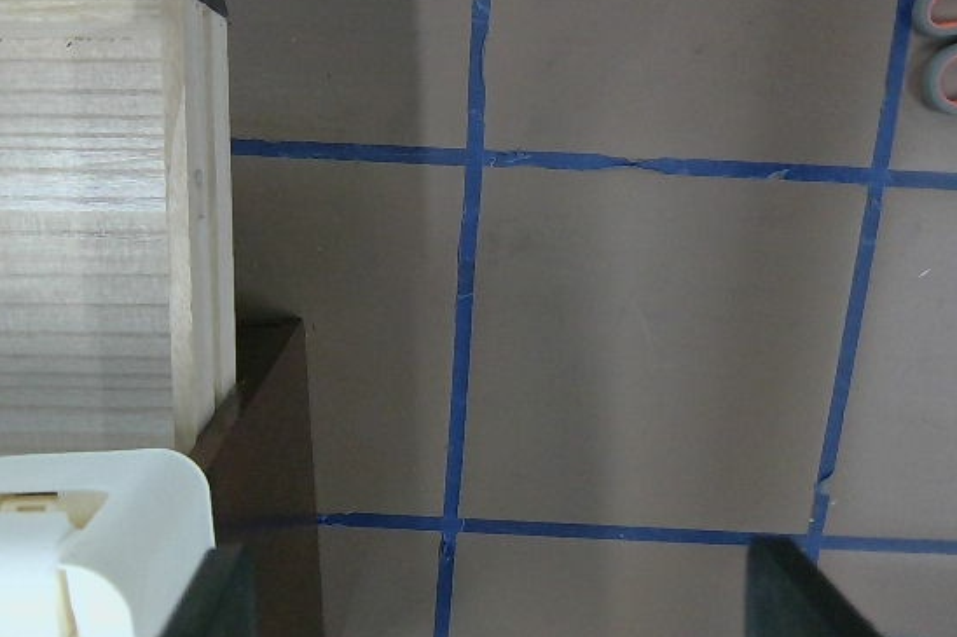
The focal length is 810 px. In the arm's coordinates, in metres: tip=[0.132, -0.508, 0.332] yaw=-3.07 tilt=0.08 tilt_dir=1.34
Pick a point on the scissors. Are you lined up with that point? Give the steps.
Scissors: pixel (936, 23)
Where the gripper would land: (466, 271)
Gap right in the image ≈ 0.269 m
Gap up in the image ≈ 0.140 m
Image right, in the arm's axes = (cos(yaw), sin(yaw)) = (cos(-3.07), sin(-3.07)) = (-0.997, -0.072)
Image up, in the arm's axes = (-sin(yaw), cos(yaw)) = (0.072, -0.997)
Move = gap right × image right + gap up × image up = 0.269 × (-0.997, -0.072) + 0.140 × (0.072, -0.997) = (-0.258, -0.159) m
Goal = tip + move = (0.132, -0.508) + (-0.258, -0.159) = (-0.126, -0.667) m
Distance to move = √((-0.258)² + (-0.159)²) = 0.303 m
Lined up (within 0.02 m)? 0.303 ≥ 0.02, so no
